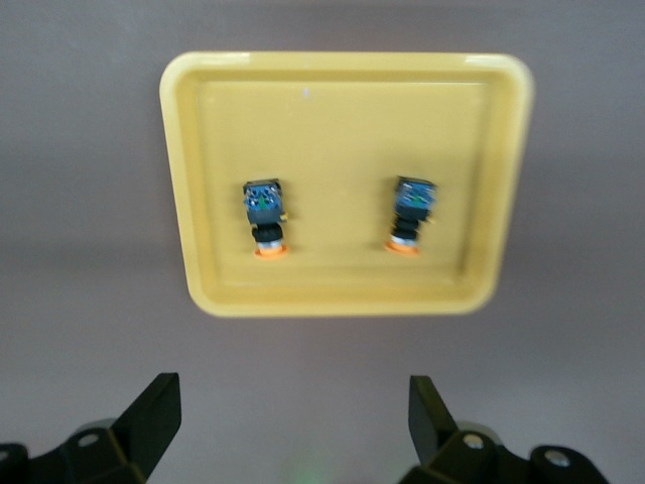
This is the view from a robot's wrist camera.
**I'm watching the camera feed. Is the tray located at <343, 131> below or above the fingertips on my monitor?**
above

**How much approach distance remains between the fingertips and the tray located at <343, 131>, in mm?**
approx. 241 mm

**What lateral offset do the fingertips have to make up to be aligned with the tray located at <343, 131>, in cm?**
3.1 cm right

